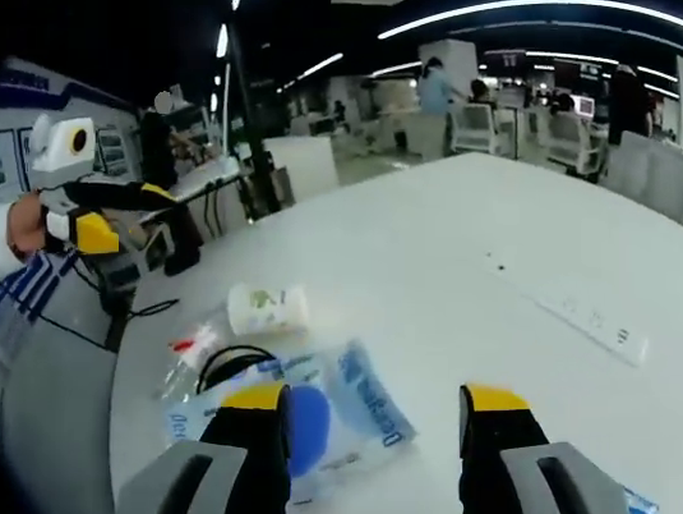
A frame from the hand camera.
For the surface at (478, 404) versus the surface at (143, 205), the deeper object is the surface at (143, 205).
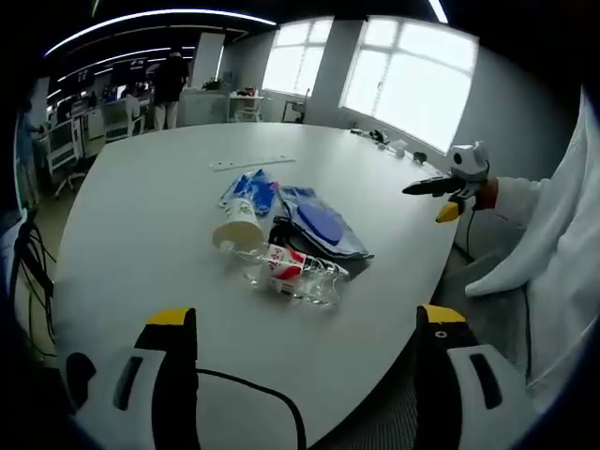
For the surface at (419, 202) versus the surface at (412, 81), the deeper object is the surface at (412, 81).
